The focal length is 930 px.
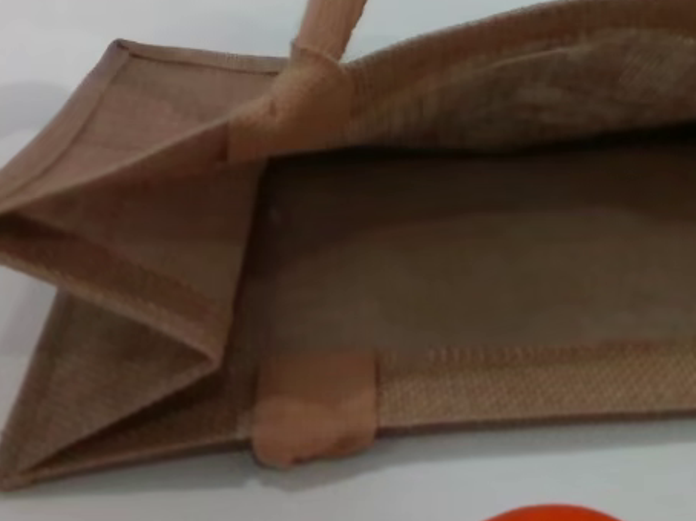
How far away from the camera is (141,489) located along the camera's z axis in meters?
0.288

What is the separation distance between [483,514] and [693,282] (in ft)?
0.449

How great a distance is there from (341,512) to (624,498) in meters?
0.083

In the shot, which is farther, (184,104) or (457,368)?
(184,104)

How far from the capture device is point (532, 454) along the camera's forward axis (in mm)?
291

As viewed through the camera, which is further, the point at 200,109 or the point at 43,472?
the point at 200,109

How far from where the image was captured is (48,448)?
300mm

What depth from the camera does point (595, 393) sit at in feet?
0.998

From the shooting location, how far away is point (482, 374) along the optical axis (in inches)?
12.35

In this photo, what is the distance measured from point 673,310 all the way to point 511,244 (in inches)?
2.75

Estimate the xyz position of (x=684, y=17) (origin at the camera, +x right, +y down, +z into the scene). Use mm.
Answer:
(115, -83, 314)

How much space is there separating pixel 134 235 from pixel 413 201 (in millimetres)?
131

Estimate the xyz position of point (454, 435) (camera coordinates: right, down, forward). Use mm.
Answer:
(34, 56, 300)

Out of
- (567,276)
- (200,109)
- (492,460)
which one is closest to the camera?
(492,460)

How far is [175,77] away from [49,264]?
0.201 m

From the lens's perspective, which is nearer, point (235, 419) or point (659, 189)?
point (235, 419)

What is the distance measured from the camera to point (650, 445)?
0.291 m

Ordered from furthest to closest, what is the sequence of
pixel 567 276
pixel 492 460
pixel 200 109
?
pixel 200 109
pixel 567 276
pixel 492 460

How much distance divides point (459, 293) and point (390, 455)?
0.263 feet

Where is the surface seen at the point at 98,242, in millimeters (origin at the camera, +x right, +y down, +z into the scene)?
(-83, -6, 316)

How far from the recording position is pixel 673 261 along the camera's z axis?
14.23 inches

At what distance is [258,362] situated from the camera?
0.323m

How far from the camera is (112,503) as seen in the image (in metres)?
0.285
